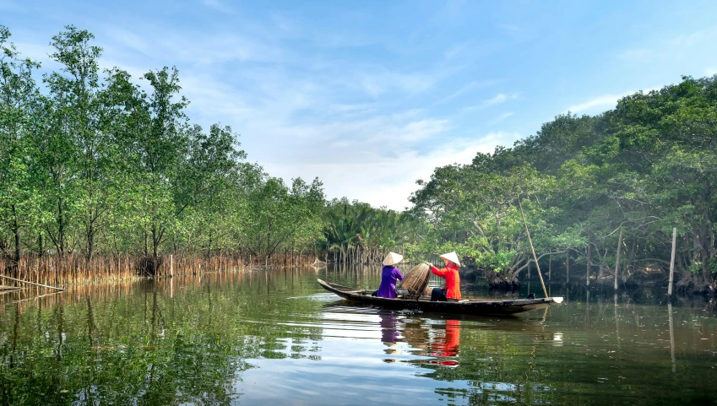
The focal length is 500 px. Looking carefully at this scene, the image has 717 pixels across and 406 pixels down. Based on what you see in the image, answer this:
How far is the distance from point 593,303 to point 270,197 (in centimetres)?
2459

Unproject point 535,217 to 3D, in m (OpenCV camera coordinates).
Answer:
(7.68, 0.62, 21.73)

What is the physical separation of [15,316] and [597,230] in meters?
21.1

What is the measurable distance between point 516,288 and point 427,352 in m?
16.1

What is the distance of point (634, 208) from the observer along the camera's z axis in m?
20.4

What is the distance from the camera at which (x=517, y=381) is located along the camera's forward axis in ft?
18.9

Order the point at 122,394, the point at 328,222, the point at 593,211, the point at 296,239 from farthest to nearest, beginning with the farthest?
the point at 328,222
the point at 296,239
the point at 593,211
the point at 122,394

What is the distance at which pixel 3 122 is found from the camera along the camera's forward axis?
15320 millimetres

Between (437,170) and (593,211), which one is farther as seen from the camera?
(437,170)

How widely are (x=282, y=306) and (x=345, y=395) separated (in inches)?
305

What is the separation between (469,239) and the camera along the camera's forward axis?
20938mm

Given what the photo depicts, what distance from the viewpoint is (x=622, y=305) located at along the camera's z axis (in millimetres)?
15141

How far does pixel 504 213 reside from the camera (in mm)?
21672

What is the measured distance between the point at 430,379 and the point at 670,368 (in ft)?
10.8

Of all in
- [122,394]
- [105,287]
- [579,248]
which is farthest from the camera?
[579,248]

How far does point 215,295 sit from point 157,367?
9.94 m

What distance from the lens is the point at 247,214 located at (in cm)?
3300

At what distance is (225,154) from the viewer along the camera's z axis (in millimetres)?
26969

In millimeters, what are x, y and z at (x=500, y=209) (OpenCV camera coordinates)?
(6528, 311, 23094)

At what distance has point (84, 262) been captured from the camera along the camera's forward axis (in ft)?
58.7

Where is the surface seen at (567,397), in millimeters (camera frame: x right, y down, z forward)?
(2178, 2019, 5219)

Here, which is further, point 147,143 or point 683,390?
point 147,143

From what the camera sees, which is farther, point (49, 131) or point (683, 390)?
point (49, 131)
